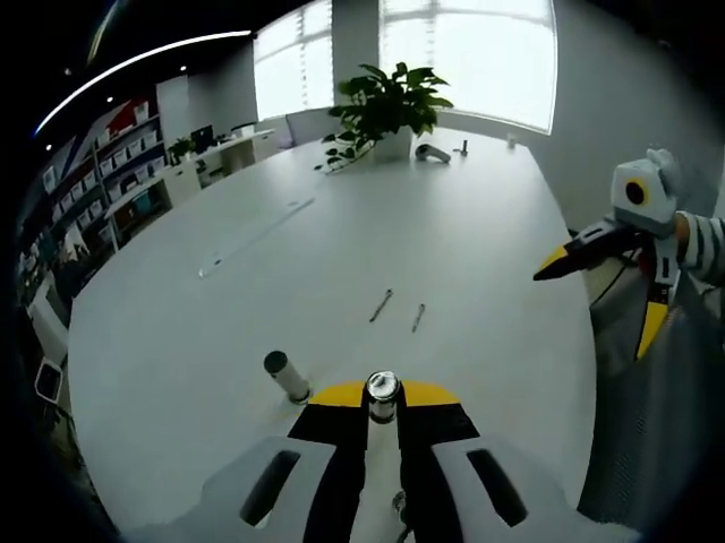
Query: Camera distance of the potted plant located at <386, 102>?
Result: 24.5 in
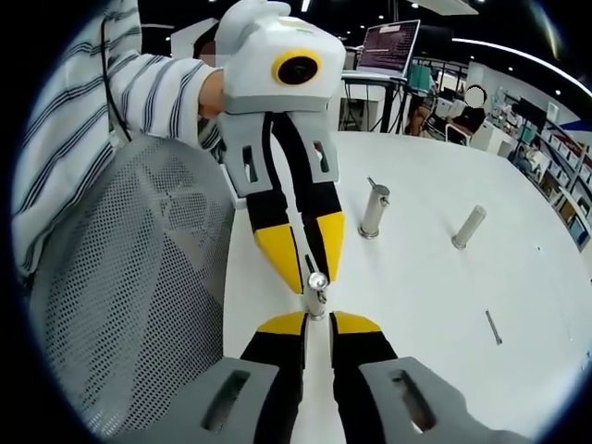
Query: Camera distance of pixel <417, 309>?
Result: 6.3 in
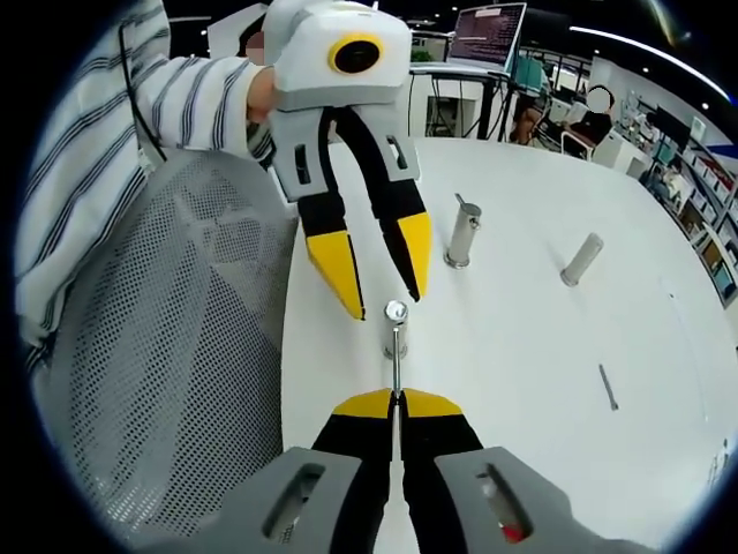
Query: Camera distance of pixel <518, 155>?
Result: 16.7 in
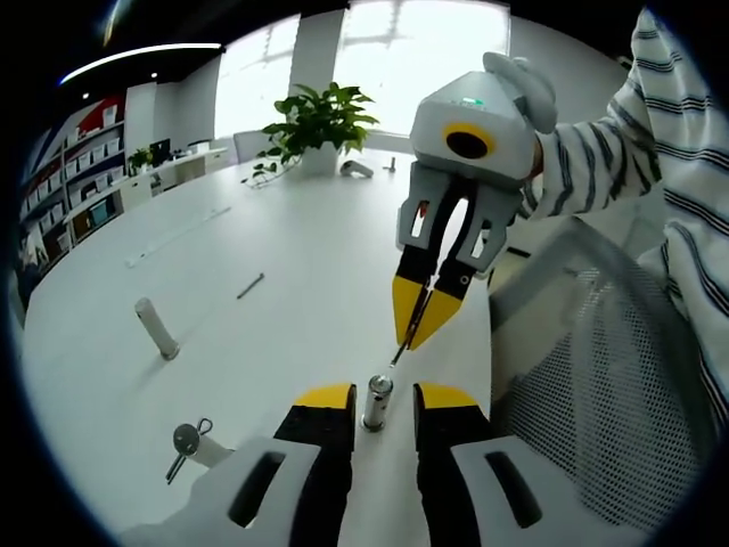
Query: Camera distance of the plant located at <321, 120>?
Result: 26.7 in
